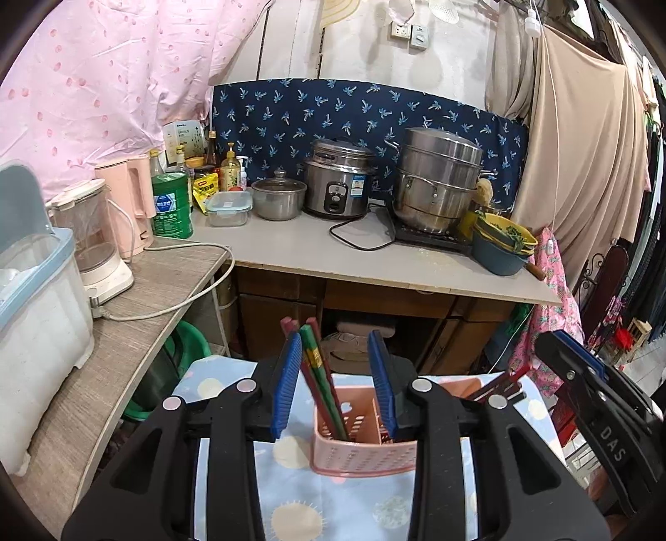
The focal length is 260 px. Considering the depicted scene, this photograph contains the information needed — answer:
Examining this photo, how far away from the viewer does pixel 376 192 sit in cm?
109.3

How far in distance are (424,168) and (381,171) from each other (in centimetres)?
37.3

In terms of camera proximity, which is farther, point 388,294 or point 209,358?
point 388,294

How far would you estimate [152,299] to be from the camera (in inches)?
15.54

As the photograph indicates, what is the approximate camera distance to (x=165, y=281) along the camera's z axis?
0.45 m

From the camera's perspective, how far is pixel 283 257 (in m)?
0.63

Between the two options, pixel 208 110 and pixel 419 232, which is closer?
pixel 419 232

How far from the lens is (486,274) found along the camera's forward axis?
706mm

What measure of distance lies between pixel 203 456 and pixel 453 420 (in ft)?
1.13

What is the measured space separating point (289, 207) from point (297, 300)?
30.2 cm

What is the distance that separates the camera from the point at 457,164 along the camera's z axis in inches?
25.42

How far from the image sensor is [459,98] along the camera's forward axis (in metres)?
0.90

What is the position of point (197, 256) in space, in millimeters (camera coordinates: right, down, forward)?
(-319, -31, 538)

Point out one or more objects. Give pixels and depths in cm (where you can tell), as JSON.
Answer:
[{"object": "utensil holder", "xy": [362, 445], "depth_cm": 18.1}, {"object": "light-blue patterned cloth", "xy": [300, 500]}]

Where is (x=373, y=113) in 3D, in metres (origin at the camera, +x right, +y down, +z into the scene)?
(0.159, -0.632, 0.889)

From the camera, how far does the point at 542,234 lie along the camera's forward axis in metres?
0.87

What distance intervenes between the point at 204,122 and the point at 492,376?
1372 millimetres

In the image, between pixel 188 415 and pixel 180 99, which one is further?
pixel 180 99
